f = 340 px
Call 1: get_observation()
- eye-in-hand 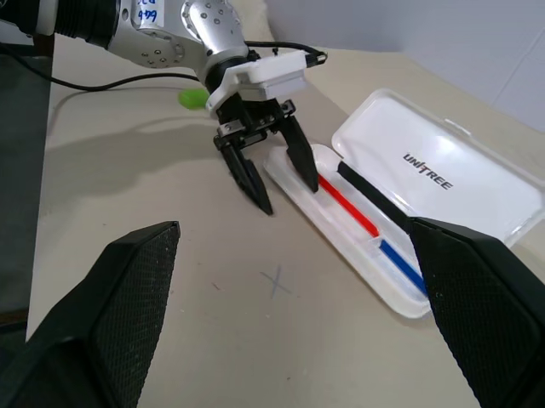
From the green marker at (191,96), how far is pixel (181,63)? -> 108 mm or so.
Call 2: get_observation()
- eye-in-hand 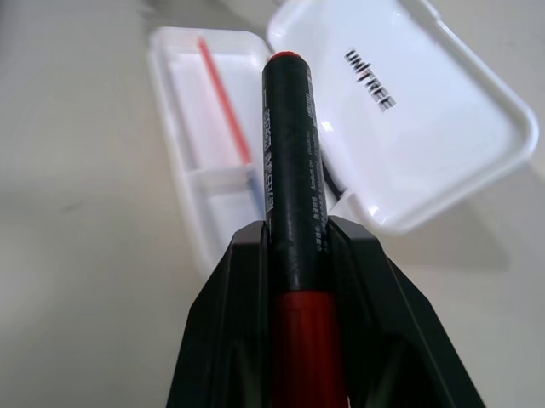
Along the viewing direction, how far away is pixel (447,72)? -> Estimated at 193 mm.
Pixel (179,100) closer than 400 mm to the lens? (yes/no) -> Yes
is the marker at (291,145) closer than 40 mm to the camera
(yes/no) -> No
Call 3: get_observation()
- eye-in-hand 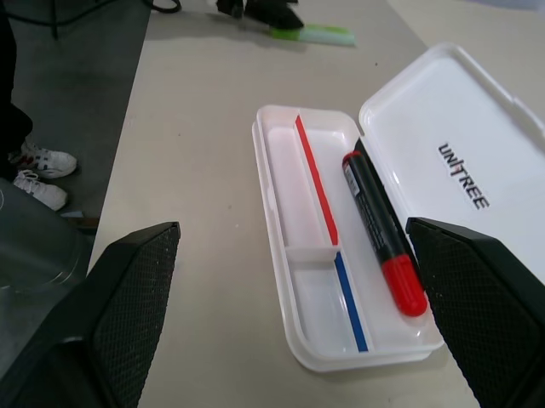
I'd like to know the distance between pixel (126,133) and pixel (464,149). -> Just about 250 mm.
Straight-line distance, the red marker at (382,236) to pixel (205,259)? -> Close to 118 mm.
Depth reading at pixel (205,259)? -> 206 mm or so.
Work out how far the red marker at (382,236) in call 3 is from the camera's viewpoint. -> I'd say 229 mm.
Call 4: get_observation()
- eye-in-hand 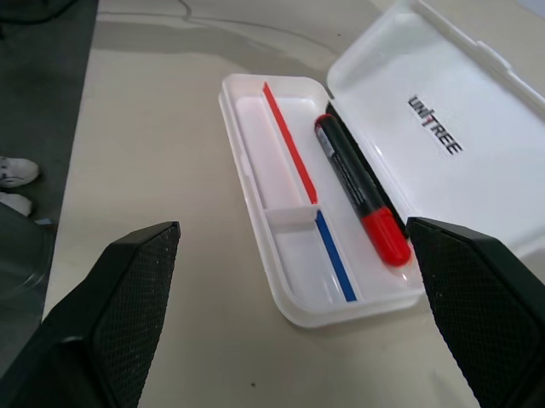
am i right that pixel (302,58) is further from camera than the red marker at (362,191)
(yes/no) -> Yes
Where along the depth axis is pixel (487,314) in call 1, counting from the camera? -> Somewhere near 66 mm.
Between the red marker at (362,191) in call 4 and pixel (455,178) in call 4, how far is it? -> Best guess: 58 mm.
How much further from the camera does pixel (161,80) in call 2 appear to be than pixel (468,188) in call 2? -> Something like 70 mm.
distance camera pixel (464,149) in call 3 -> Estimated at 229 mm.
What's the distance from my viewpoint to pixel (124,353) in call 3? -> About 63 mm.
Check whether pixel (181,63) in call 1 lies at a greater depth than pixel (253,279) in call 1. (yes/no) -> Yes
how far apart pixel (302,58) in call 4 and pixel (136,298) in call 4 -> About 343 mm apart.
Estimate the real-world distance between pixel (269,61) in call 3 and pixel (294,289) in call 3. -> 270 mm
